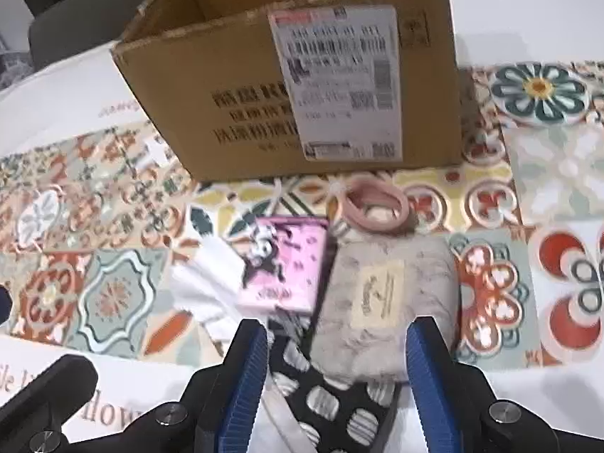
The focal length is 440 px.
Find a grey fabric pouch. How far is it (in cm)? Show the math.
Position in the image: (382, 281)
Edge pixels: (321, 308), (458, 308)
Apparent size = 458 - 321 = 137 px
Physical size ≈ 7.5 cm
Distance = focal length · physical size / apparent size = 440 · 7.5 / 137 = 24.1 cm
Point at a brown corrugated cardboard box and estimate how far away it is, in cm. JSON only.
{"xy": [195, 53], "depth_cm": 25.8}
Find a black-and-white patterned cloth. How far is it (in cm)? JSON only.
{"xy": [338, 416], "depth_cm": 19.6}
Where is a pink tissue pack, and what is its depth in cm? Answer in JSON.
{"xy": [287, 252], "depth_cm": 27.3}
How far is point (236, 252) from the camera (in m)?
0.32
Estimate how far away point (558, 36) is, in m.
0.39
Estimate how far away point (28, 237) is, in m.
0.41
